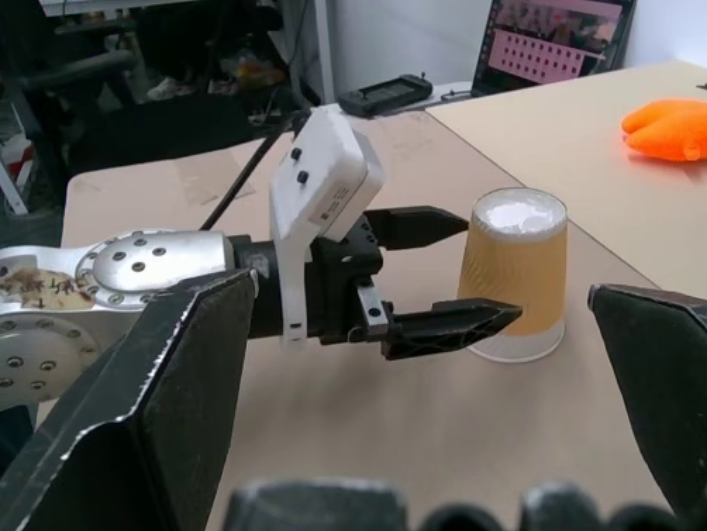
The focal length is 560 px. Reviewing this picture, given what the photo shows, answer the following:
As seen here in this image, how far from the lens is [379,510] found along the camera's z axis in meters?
0.048

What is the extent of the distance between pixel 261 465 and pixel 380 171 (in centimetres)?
16.3

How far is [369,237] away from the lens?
273 mm

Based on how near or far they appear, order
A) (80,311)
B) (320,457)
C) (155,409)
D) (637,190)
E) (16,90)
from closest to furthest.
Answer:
(155,409)
(80,311)
(320,457)
(637,190)
(16,90)

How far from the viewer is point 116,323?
9.14 inches

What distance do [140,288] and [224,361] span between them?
167mm

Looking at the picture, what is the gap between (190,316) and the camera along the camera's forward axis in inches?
2.96

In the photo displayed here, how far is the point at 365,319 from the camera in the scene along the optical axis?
24.8cm

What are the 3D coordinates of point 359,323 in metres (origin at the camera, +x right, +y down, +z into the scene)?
(0.003, 0.026, 0.255)

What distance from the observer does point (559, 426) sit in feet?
0.966

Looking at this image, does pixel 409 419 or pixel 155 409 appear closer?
pixel 155 409

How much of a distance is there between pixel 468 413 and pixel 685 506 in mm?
239

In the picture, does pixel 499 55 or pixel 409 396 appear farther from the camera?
pixel 499 55

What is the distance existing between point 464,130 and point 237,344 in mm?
595

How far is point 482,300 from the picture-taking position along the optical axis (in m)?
0.277

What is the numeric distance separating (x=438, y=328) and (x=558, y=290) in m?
0.104

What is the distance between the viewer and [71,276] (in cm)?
24.1

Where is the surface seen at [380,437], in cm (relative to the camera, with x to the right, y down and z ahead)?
(1.5, 9.1, 29.7)

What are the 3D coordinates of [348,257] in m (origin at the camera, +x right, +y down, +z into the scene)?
(-0.002, -0.004, 0.256)

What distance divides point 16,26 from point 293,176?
1147mm

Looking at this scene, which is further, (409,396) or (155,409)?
(409,396)

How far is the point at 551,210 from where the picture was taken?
315 millimetres

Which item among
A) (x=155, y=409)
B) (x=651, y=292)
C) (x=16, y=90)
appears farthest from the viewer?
(x=16, y=90)
